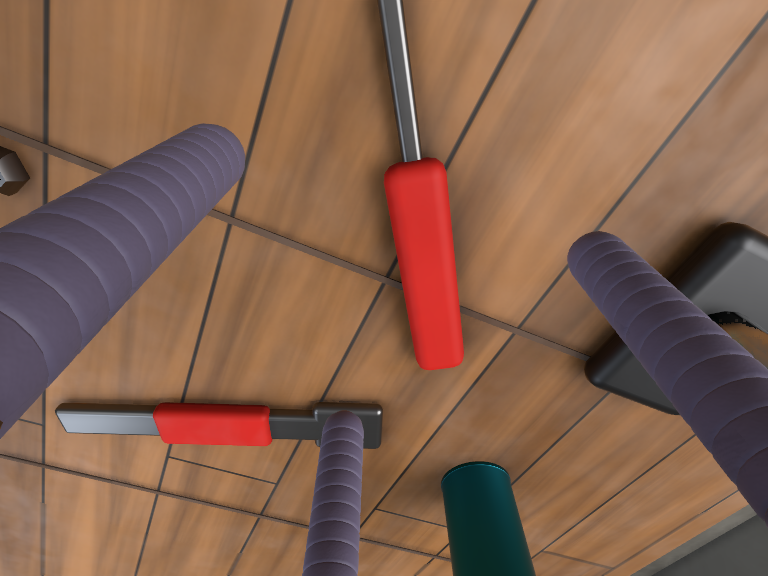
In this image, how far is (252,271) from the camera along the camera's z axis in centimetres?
23.3

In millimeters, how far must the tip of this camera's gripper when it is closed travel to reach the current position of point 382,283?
96

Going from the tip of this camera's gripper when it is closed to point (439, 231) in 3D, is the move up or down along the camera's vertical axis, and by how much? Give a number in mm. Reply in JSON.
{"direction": "up", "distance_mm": 28}

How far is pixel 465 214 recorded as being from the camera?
0.214 m

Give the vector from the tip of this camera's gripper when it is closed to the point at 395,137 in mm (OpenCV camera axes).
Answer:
(4, -72, 53)

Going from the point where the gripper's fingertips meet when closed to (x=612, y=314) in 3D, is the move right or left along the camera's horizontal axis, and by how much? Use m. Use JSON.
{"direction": "right", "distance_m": 0.056}

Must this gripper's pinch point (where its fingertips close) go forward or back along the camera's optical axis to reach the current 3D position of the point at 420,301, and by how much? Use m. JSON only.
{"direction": "forward", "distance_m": 0.081}

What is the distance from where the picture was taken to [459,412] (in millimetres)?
296

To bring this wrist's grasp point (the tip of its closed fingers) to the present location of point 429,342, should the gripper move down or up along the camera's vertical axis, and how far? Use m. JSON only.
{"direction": "down", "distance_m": 0.031}

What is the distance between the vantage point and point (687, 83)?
0.181m

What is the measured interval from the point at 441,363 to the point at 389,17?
0.582 ft

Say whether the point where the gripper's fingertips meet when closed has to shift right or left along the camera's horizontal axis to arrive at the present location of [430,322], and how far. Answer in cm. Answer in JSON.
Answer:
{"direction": "right", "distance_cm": 2.5}

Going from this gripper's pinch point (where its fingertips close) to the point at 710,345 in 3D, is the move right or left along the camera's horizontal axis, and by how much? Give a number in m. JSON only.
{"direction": "right", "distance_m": 0.062}

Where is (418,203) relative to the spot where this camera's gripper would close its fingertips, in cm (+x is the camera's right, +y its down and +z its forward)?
(1.5, -4.0, 5.1)

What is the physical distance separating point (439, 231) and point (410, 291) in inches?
1.49

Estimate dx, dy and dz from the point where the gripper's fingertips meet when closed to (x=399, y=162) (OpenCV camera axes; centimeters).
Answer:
(0.6, -6.0, 5.0)

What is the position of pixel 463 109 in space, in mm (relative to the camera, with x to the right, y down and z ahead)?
(36, -82, 187)

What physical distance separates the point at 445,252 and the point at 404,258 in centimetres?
2.1

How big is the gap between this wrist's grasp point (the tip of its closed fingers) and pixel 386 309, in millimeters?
107

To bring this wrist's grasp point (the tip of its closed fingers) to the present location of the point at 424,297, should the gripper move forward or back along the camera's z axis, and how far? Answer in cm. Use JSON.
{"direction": "forward", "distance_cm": 8.0}
